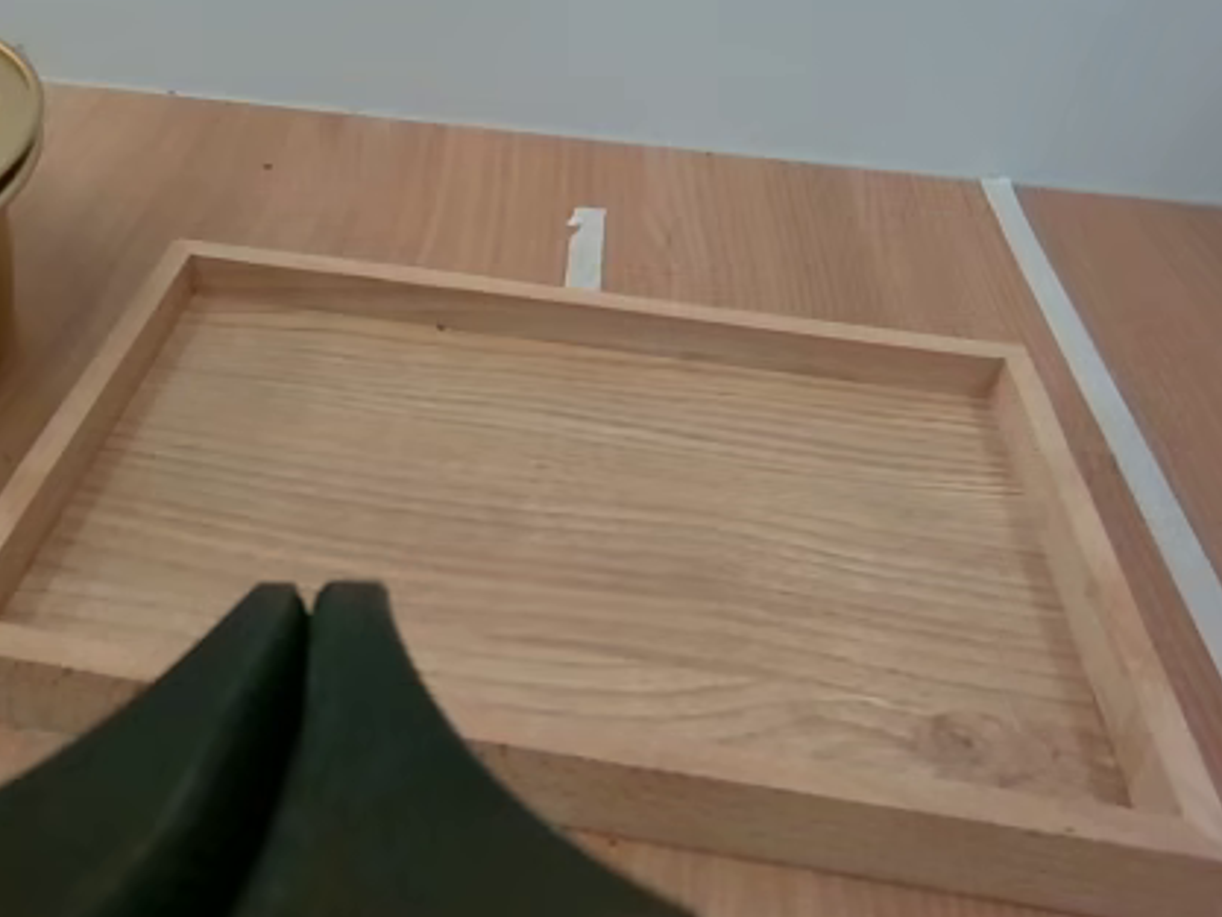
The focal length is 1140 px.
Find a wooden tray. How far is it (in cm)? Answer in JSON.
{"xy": [584, 490], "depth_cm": 29.7}
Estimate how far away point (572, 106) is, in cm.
47.3
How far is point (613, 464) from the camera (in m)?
0.306
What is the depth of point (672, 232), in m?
0.421
